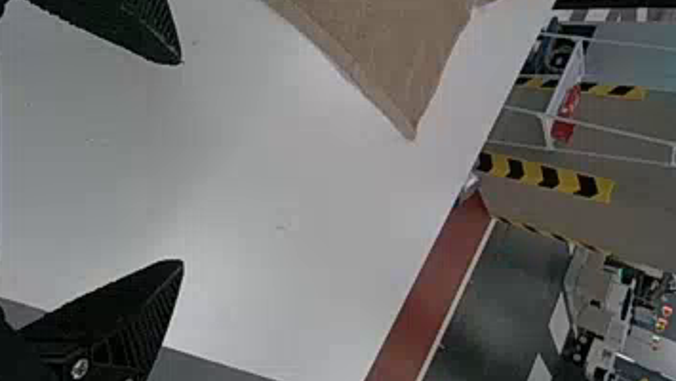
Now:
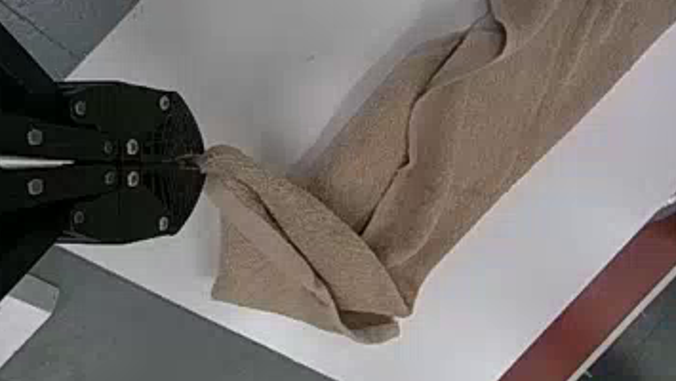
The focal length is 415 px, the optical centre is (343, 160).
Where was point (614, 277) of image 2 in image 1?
[444, 254]
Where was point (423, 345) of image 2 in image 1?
[321, 317]
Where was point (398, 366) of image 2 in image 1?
[303, 343]
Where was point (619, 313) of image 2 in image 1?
[454, 285]
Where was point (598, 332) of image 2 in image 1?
[442, 306]
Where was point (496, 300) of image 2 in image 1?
[373, 261]
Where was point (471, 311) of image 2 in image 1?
[355, 276]
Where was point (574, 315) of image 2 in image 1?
[422, 296]
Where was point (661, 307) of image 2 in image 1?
[481, 272]
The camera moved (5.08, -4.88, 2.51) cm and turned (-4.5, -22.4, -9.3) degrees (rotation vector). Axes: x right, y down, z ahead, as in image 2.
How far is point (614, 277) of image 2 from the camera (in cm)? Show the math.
Match in image 1: (444, 254)
Lens distortion: small
Corrected for the turn = (444, 254) rotated by (4.5, 22.4, 9.3) degrees = (622, 267)
Parallax in y = 267 - 277 = -10 px
Pixels from centre = 267 - 160 = 107 px
Depth = (focal length × move down - pixels from centre × move ahead) / parallax = (415 × (-4.88) - 107 × 2.51) / (-10) = (-2025.2 - 268.57) / (-10) = -2293.77 / (-10) = 229.4 cm
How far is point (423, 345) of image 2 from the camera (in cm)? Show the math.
Match in image 1: (321, 317)
Lens distortion: small
Corrected for the turn = (321, 317) rotated by (4.5, 22.4, 9.3) degrees = (463, 294)
Parallax in y = 294 - 345 = -51 px
Pixels from centre = 294 - 160 = 134 px
Depth = (focal length × move down - pixels from centre × move ahead) / parallax = (415 × (-4.88) - 134 × 2.51) / (-51) = (-2025.2 - 336.34) / (-51) = -2361.54 / (-51) = 46.3 cm
